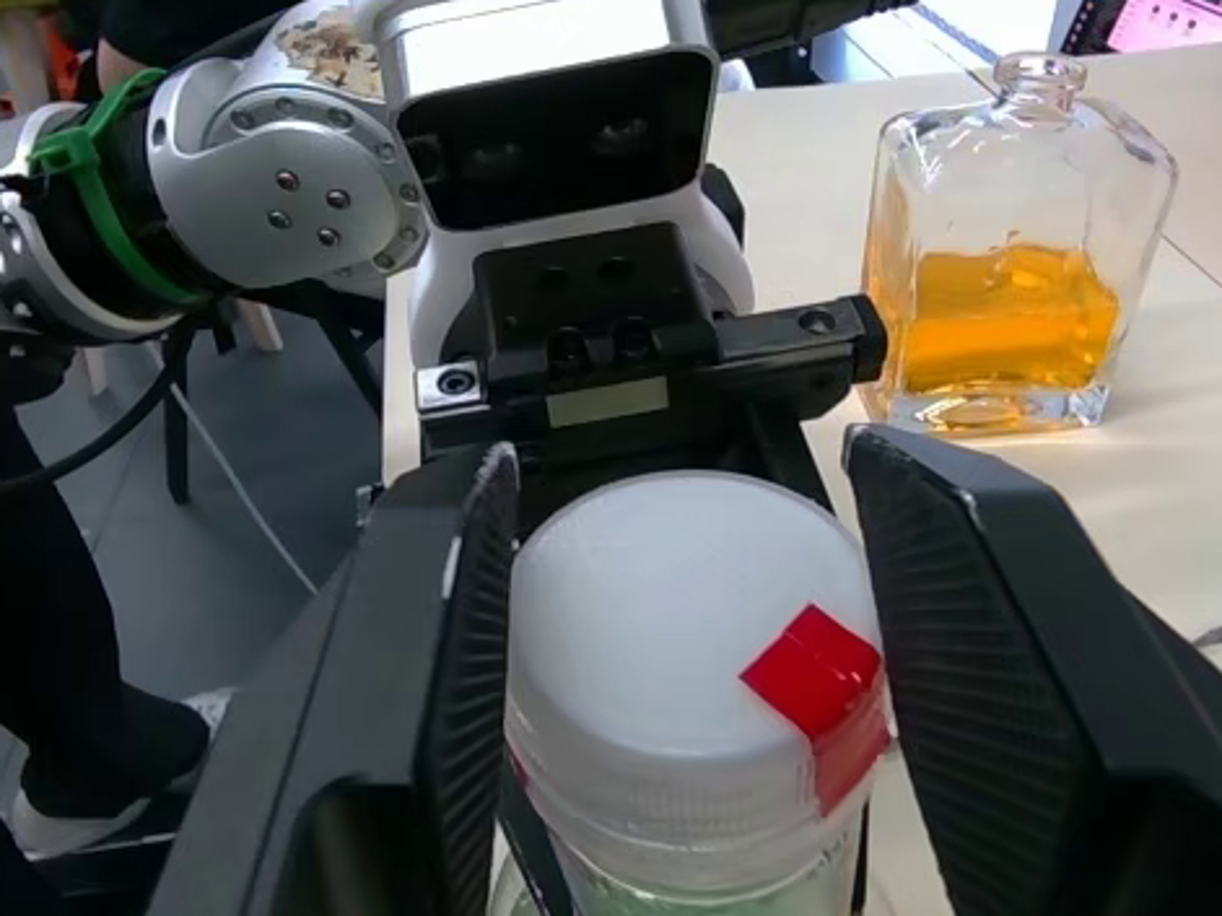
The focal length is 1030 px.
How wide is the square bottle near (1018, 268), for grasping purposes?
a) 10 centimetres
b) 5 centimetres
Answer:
a
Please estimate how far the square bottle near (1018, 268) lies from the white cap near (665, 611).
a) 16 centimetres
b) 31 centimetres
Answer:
b
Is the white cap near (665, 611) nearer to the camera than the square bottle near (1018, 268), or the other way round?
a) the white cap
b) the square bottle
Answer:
a
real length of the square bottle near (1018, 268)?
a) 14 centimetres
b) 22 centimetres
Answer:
a
